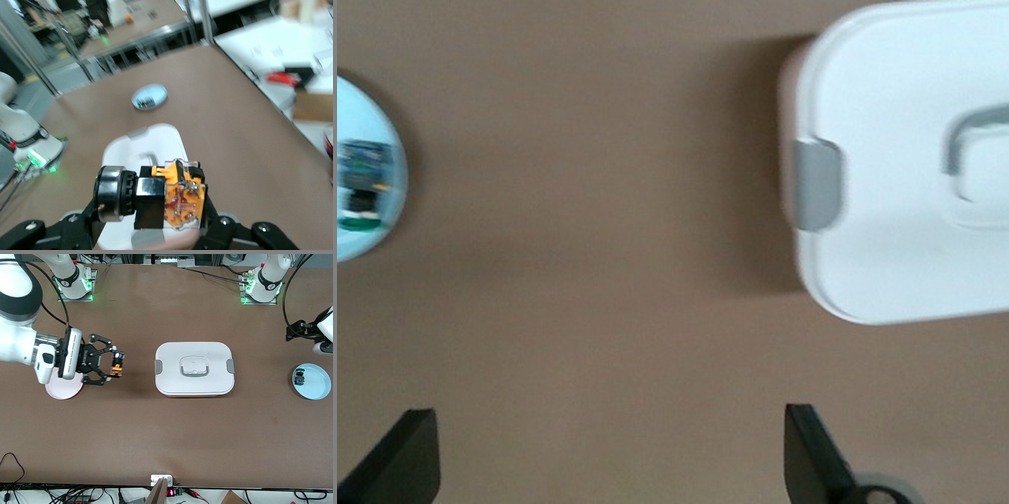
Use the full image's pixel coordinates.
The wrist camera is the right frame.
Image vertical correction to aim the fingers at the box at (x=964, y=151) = Up
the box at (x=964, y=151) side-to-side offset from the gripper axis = 23.4 centimeters right
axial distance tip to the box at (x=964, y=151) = 26.2 centimeters
